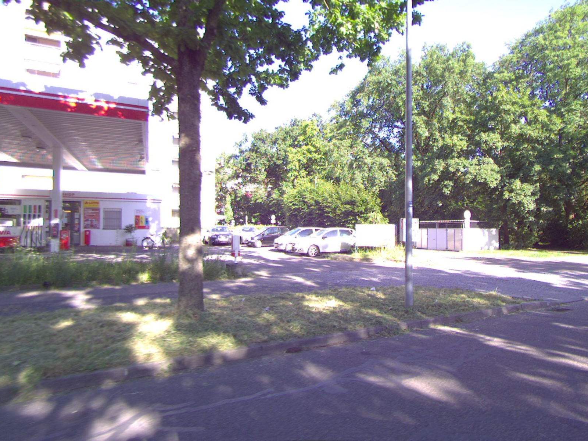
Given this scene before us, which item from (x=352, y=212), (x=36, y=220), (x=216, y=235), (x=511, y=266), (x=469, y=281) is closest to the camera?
(x=469, y=281)

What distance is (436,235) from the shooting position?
2766cm

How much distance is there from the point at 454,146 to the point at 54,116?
24.0m

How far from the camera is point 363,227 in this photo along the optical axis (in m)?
17.4

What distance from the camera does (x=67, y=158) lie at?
69.2 ft

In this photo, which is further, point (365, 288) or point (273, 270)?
point (273, 270)

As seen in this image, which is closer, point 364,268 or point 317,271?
point 317,271

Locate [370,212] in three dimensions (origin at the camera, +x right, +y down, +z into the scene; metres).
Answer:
(4.04, -0.39, 18.75)

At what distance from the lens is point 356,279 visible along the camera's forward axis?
421 inches

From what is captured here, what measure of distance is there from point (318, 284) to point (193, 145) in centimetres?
512

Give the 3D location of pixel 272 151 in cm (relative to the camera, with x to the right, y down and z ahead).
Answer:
(-360, -1119, 6126)

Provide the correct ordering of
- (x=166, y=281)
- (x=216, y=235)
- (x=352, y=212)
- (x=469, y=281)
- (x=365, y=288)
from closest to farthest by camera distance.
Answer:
(x=365, y=288) → (x=166, y=281) → (x=469, y=281) → (x=352, y=212) → (x=216, y=235)

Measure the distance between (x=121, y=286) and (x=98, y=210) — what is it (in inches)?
635

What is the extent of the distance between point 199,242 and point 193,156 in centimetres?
132

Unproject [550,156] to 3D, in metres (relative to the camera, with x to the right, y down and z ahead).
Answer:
(17.22, -4.13, 23.27)

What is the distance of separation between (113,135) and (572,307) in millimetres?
16649

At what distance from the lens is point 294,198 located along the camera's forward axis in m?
25.3

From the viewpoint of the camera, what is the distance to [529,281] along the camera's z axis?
10.7m

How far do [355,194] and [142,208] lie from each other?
13.6 m

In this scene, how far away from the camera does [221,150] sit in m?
81.3

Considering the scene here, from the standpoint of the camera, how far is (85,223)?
74.1 ft

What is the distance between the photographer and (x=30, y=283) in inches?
363

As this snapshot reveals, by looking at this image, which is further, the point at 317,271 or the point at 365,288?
the point at 317,271
